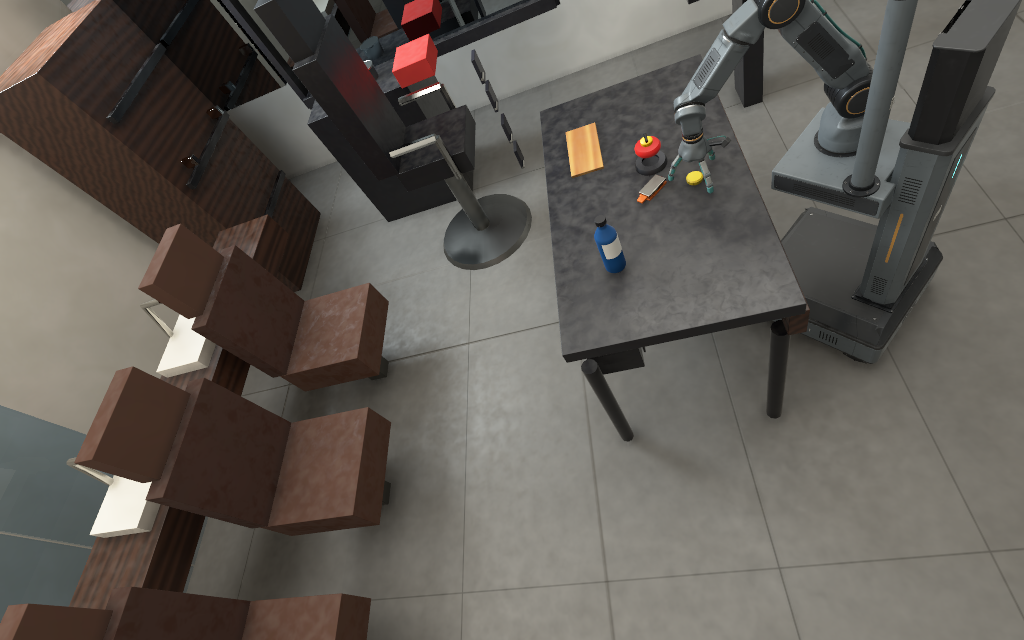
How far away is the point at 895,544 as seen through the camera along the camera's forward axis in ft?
5.52

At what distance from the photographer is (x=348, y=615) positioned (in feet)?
5.88

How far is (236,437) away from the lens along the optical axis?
78.78 inches

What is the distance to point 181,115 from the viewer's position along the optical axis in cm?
294.3

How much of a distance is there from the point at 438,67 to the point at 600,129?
2174 mm

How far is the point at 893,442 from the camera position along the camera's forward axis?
6.010 feet

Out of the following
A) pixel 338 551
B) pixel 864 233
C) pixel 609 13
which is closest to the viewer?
pixel 864 233

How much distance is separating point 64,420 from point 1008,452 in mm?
3961

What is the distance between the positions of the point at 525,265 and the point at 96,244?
2.42 metres

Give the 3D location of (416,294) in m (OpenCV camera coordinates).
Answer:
(-0.580, -0.155, 3.128)

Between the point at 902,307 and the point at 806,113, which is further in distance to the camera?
the point at 806,113

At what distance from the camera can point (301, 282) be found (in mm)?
3596

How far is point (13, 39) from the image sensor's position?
8.988 ft

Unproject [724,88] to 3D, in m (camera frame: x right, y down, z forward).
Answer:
(1.269, -1.383, 3.078)

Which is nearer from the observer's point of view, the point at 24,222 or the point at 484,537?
the point at 484,537

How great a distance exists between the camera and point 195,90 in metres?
3.08

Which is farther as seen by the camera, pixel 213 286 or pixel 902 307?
pixel 213 286

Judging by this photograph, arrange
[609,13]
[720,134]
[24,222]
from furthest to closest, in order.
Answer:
1. [609,13]
2. [24,222]
3. [720,134]

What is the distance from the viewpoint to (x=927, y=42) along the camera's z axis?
2.70 meters

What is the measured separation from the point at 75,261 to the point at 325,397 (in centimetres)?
150.4

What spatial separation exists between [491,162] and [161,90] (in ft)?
6.35

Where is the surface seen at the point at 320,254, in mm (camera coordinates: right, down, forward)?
(-1380, -472, 3713)

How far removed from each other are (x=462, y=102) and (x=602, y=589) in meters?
3.39
